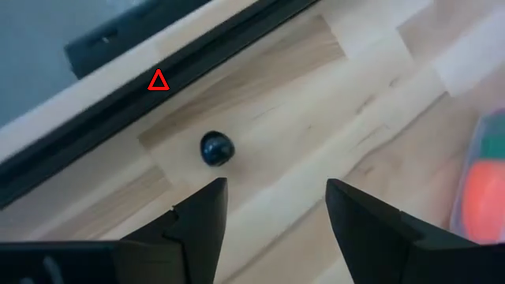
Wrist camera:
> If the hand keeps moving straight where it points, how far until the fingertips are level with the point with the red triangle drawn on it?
About 0.103 meters
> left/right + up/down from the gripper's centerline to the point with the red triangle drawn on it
Left 0.084 meters / up 0.036 meters
